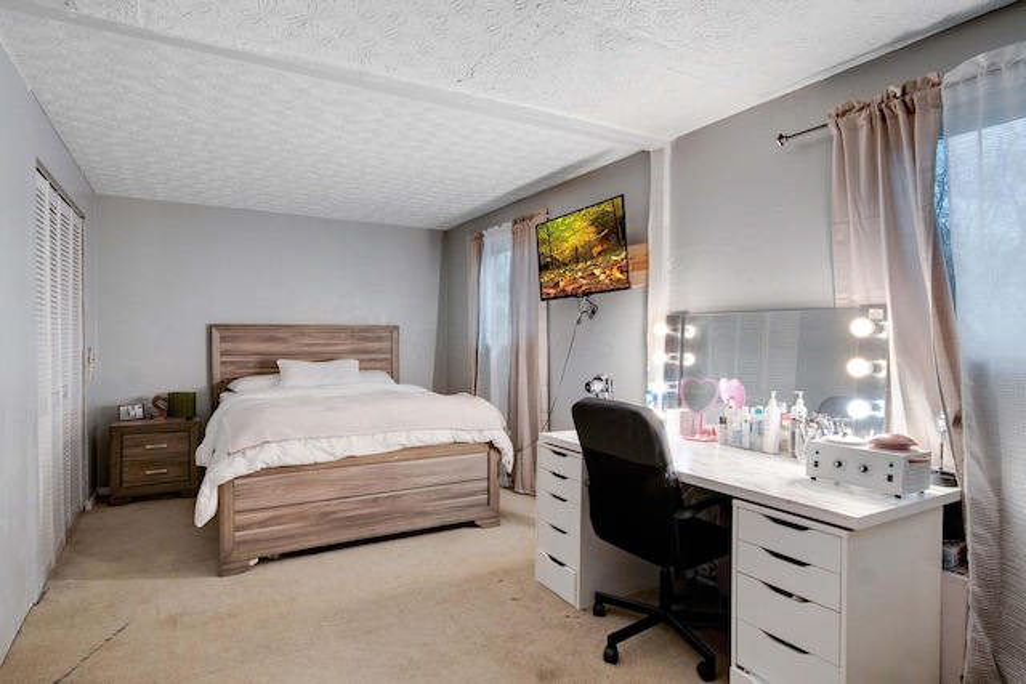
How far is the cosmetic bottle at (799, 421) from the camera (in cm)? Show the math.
Endpoints: (799, 390), (799, 461)
Physical span ≈ 29.0 cm
Span in pixels = 461 - 390 = 71 px
Focal length ≈ 590 px
Distance from the camera = focal length × physical span / span in pixels = 590 × 29.0 / 71 = 241.0 cm
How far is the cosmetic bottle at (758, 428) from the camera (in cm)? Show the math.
Endpoints: (757, 406), (757, 451)
Physical span ≈ 19.9 cm
Span in pixels = 451 - 406 = 45 px
Distance from the camera = focal length × physical span / span in pixels = 590 × 19.9 / 45 = 260.9 cm
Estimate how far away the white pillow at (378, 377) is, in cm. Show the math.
Endpoints: (359, 378), (395, 380)
Physical span ≈ 32.8 cm
Span in pixels = √((395 - 359)² + (380 - 378)²) = 36 px
Distance from the camera = focal length × physical span / span in pixels = 590 × 32.8 / 36 = 537.6 cm
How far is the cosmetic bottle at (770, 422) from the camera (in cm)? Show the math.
Endpoints: (772, 391), (771, 454)
Physical span ≈ 27.2 cm
Span in pixels = √((772 - 771)² + (454 - 391)²) = 63 px
Distance from the camera = focal length × physical span / span in pixels = 590 × 27.2 / 63 = 254.7 cm
